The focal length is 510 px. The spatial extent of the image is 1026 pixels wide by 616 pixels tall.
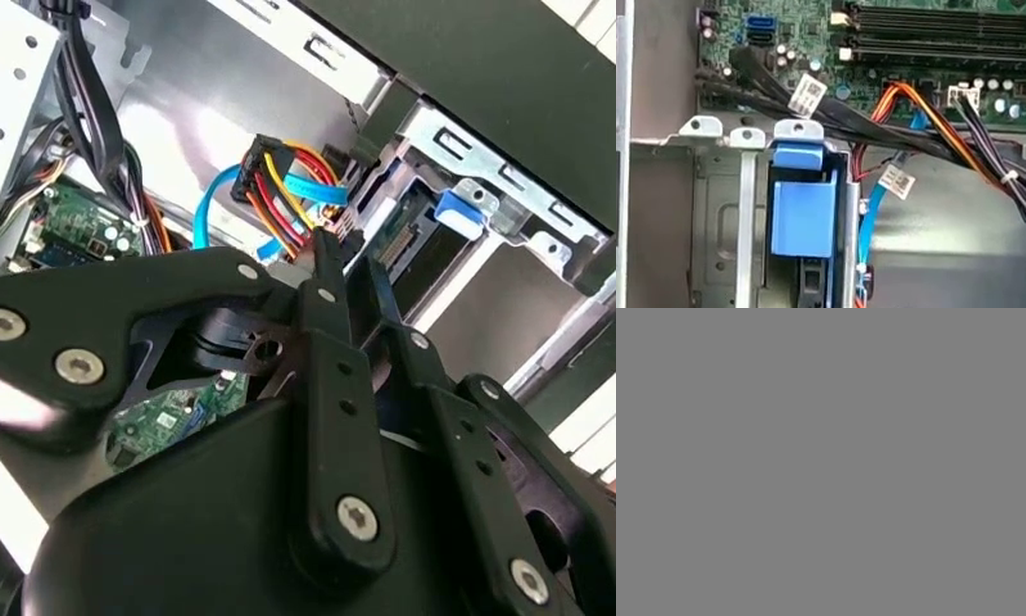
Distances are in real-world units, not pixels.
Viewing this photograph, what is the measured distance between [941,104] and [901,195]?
0.219ft

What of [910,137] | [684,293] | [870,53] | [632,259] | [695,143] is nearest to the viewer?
[695,143]

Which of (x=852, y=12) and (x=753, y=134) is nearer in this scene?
(x=753, y=134)

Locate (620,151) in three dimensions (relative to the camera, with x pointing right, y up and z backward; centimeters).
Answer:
(-6.6, 0.1, -17.4)

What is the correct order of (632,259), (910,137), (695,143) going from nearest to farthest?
(695,143)
(632,259)
(910,137)

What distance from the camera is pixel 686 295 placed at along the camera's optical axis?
0.319 metres

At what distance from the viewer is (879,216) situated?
33.5 cm

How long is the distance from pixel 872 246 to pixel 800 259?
0.158m

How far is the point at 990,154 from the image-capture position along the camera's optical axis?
26.2 cm

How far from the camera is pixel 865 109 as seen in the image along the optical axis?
12.44 inches

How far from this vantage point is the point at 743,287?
18.5 cm

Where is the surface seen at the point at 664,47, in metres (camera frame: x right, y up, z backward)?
(-0.078, 0.053, -0.267)

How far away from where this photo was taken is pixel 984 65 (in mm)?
304

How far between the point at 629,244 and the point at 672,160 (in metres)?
0.068

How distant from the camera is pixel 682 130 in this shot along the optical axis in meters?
0.184

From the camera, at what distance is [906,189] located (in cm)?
27.3

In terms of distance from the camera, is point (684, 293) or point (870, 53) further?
point (684, 293)

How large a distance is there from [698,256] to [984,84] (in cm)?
21.2

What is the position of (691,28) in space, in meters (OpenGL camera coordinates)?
(-0.075, 0.074, -0.310)

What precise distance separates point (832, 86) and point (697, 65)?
0.083 metres

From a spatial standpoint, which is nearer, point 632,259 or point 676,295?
point 632,259

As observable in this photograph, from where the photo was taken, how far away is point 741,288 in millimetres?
185
